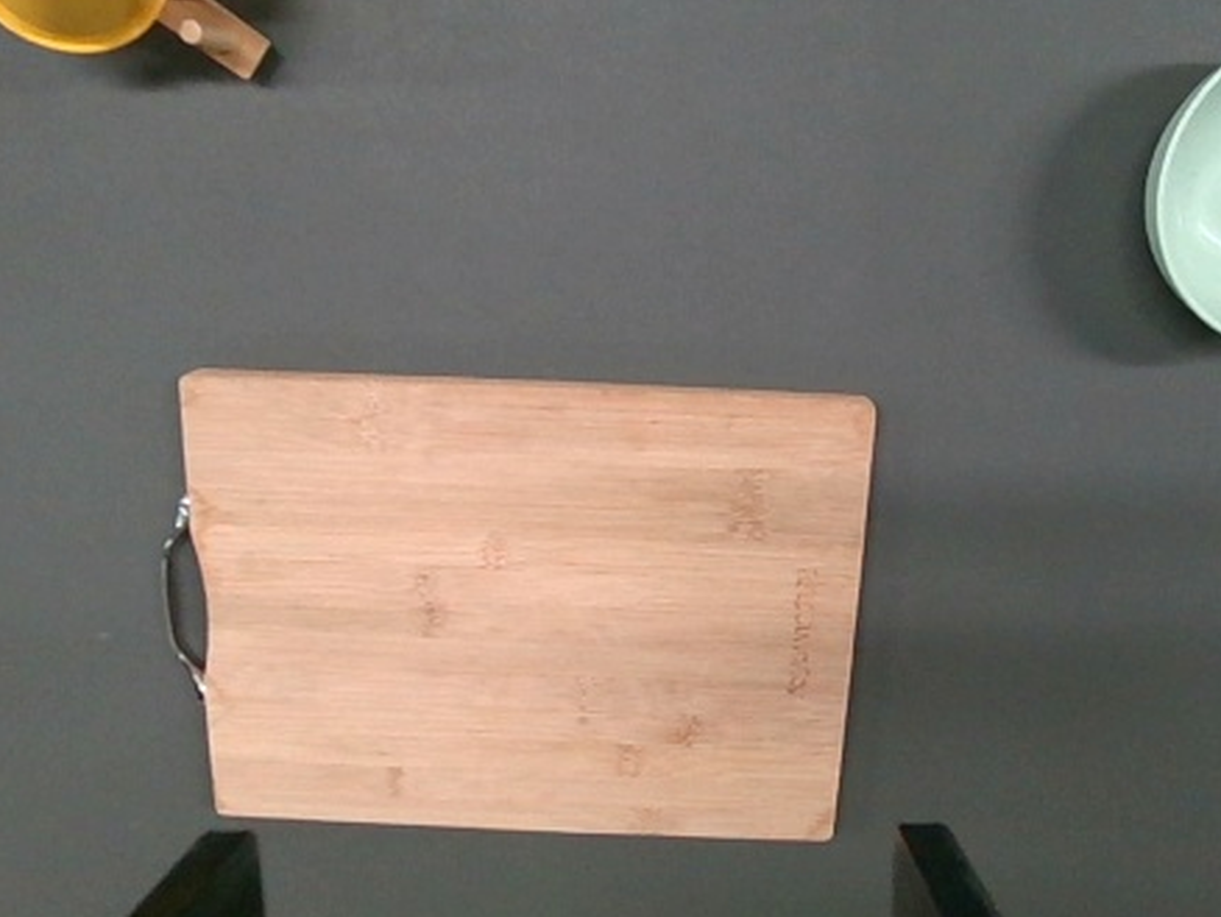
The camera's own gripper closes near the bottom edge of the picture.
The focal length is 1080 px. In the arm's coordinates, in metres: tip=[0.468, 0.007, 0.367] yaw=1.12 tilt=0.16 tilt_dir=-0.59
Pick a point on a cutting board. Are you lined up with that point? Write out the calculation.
Cutting board: at (508, 603)
Where the gripper would land: (643, 433)
Error right in the image ≈ -0.070 m
Error up in the image ≈ -0.086 m
Image right, in the arm's axes = (cos(yaw), sin(yaw)) = (cos(1.12), sin(1.12)) = (0.436, 0.900)
Image up, in the arm's axes = (-sin(yaw), cos(yaw)) = (-0.900, 0.436)
Move = error right × image right + error up × image up = -0.070 × (0.436, 0.900) + (-0.086) × (-0.900, 0.436) = (0.047, -0.100) m
Target = tip + move = (0.468, 0.007) + (0.047, -0.100) = (0.515, -0.093) m
Distance to move = √(0.047² + (-0.100)²) = 0.110 m
Lined up (within 0.02 m)? 0.110 ≥ 0.02, so no
